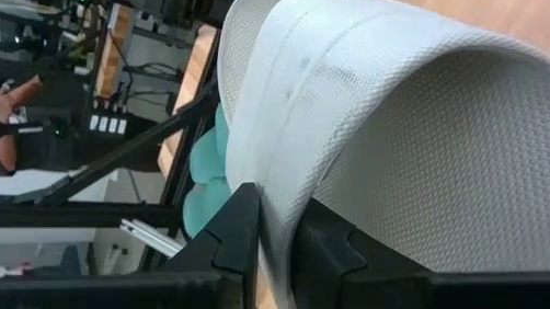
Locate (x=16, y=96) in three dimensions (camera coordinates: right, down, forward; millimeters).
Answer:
(-1234, -273, 1574)

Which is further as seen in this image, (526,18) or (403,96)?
(526,18)

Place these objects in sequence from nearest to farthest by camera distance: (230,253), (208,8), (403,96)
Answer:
(230,253), (403,96), (208,8)

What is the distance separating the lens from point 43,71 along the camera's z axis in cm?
158.9

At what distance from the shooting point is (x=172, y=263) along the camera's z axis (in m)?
0.061

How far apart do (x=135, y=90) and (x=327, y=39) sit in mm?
1638

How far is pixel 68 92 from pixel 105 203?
1.367m

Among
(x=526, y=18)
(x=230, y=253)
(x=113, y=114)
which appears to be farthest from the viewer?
(x=113, y=114)

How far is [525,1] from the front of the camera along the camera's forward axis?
0.672 ft

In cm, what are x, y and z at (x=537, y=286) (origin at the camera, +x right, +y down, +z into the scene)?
(2.6, 1.3, 3.9)

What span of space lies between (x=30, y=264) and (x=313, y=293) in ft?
14.508

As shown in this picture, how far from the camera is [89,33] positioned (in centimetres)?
153.1

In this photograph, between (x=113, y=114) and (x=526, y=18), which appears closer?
(x=526, y=18)

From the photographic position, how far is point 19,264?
3486 mm

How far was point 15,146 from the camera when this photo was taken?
149.5 cm

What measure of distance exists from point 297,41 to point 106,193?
422.3 centimetres

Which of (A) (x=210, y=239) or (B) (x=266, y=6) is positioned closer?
(A) (x=210, y=239)

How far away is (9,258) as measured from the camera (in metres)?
3.484

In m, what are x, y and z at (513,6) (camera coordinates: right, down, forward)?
(0.135, -0.085, 0.210)

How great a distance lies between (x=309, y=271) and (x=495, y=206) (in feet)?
0.252

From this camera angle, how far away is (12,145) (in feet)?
4.872

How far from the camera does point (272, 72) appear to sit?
0.112m
